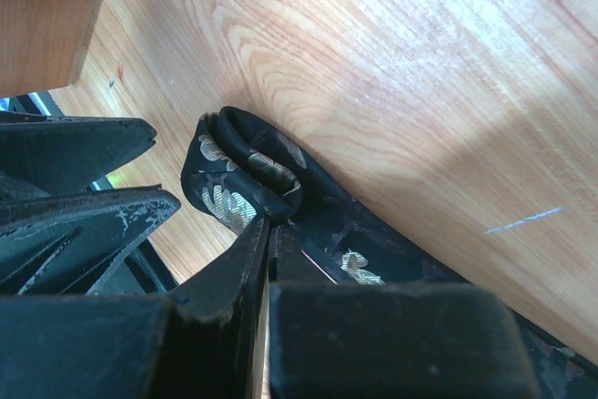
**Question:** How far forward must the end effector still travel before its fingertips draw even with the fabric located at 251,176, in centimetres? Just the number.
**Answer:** 1.4

